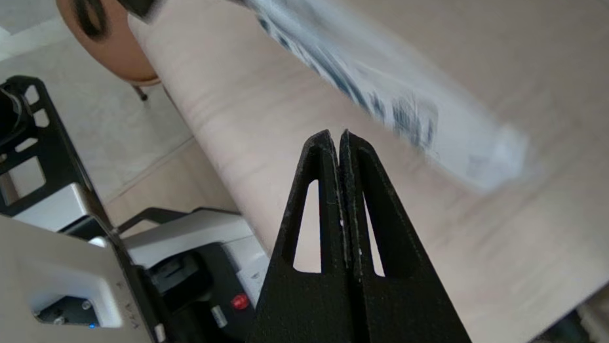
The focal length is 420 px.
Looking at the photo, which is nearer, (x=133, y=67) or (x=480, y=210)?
(x=480, y=210)

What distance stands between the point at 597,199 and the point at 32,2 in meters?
2.244

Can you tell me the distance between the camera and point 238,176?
0.360 meters

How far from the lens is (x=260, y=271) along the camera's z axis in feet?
2.916

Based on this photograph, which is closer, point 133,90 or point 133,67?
point 133,67

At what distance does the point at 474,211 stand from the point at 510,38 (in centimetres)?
16.1

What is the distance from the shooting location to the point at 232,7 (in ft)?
1.410

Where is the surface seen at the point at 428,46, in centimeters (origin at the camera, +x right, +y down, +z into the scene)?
(11.0, -11.2, 37.2)

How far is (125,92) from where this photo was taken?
1.523m

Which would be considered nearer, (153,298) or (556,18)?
(556,18)

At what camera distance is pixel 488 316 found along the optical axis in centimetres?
28.7

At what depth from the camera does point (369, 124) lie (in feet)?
1.167

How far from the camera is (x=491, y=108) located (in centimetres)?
33.8

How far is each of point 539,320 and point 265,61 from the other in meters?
0.305

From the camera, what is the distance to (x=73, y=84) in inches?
63.07

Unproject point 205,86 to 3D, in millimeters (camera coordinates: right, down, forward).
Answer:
(-96, -82, 403)

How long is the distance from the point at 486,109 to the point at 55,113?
24.70 inches
